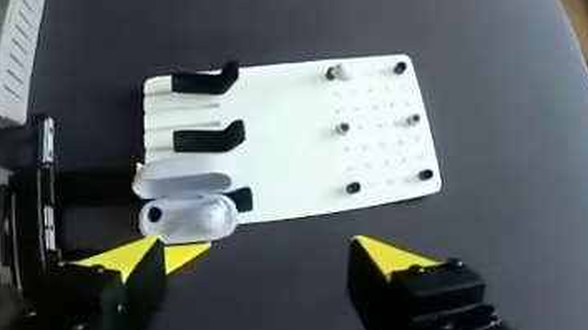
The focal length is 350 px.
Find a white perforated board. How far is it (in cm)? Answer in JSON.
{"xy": [298, 163], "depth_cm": 33.6}
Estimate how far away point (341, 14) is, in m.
0.399
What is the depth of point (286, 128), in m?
0.346
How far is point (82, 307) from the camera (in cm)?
6.3
